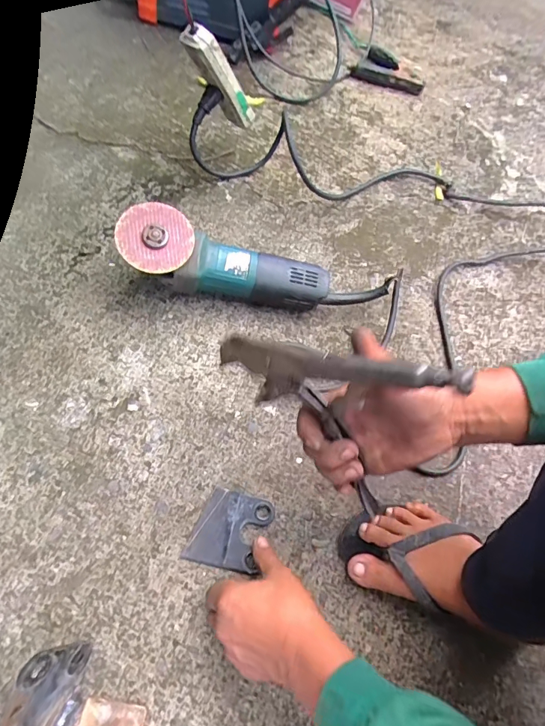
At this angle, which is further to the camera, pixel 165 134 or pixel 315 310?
pixel 165 134

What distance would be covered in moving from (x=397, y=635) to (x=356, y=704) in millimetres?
217

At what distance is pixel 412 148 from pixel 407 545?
72.3 centimetres

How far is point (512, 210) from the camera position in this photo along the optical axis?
796 mm

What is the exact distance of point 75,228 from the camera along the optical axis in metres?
0.61

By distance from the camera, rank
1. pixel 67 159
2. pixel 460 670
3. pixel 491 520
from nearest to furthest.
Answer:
pixel 460 670 → pixel 491 520 → pixel 67 159

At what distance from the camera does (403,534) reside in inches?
19.53

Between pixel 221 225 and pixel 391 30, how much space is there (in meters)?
0.91

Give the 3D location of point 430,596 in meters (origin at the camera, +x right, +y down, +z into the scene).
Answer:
(0.170, 0.251, 0.464)

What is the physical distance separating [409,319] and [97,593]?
538mm

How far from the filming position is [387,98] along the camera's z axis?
0.91 metres

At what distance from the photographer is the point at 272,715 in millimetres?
443

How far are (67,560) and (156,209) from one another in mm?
413

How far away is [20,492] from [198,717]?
0.30 m

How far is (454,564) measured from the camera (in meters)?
0.47

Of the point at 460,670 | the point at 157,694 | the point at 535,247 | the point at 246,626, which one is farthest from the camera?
the point at 535,247

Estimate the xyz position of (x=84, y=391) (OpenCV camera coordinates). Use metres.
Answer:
(-0.231, 0.035, 0.531)

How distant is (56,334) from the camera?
0.55m

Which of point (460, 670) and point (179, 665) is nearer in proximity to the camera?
point (179, 665)

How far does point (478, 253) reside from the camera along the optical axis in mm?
743

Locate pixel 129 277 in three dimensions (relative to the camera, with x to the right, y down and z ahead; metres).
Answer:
(-0.198, -0.118, 0.597)

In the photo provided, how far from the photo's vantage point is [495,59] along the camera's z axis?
3.809 feet

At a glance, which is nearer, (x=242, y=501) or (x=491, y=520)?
(x=242, y=501)
